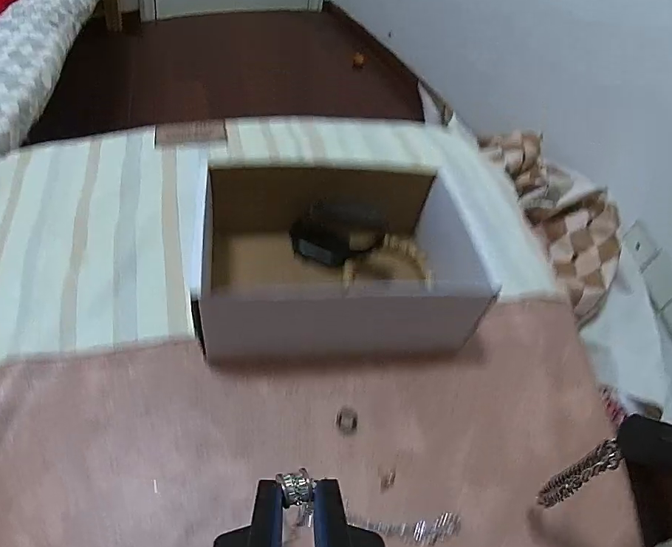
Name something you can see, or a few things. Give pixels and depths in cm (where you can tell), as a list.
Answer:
- dark ring (345, 419)
- open white cardboard box (342, 321): 26.8 cm
- pink cloth-covered table (70, 500): 20.5 cm
- heavy silver curb-link bracelet (579, 475)

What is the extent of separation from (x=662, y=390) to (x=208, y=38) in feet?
6.644

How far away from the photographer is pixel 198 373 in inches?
10.83

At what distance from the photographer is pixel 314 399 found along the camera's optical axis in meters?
0.277

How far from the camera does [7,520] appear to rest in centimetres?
18.6

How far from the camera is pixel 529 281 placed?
0.388 m

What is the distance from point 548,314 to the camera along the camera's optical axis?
0.367m

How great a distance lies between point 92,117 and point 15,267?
3.960 ft

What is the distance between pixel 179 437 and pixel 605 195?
856 millimetres

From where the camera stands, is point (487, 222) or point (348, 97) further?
point (348, 97)

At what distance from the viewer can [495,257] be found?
1.306ft

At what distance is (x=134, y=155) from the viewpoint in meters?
0.415

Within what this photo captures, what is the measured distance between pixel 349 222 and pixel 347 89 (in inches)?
55.23

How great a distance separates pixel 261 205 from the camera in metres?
0.342

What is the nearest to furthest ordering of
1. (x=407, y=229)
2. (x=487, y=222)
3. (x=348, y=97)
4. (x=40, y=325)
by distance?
(x=40, y=325), (x=407, y=229), (x=487, y=222), (x=348, y=97)

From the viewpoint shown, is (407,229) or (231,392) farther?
(407,229)

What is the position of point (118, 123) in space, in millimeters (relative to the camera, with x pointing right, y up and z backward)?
(-654, 502, -1255)

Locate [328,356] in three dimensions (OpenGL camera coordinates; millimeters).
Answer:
(-5, -55, -299)
